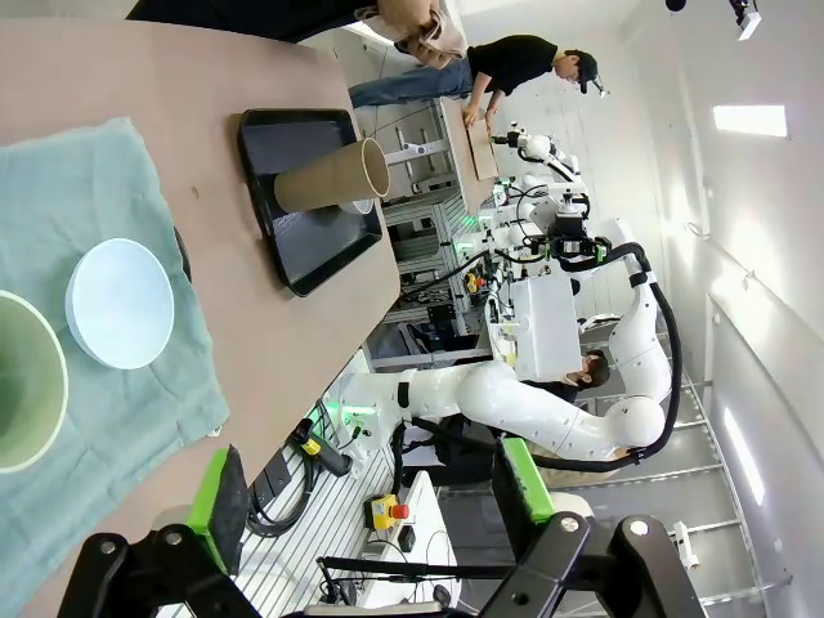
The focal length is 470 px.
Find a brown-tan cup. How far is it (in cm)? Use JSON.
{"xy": [353, 173], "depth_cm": 61.0}
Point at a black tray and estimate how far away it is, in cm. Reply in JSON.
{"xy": [313, 243], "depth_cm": 77.3}
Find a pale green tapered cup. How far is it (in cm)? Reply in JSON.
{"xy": [32, 361], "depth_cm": 20.0}
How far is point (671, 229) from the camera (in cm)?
438.6
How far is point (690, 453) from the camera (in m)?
3.36
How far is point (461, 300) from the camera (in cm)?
249.8
